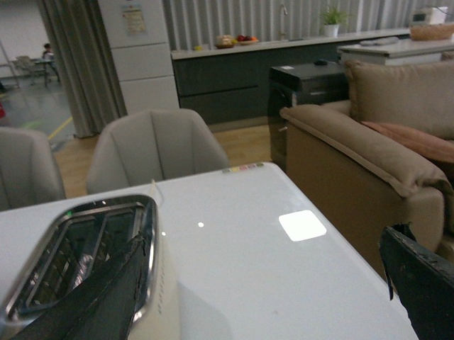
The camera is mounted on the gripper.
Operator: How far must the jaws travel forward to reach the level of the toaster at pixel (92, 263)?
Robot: 0.149 m.
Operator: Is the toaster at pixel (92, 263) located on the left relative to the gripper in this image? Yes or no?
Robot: Yes.
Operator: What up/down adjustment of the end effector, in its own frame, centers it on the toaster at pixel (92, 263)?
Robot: Down by 0.179 m.
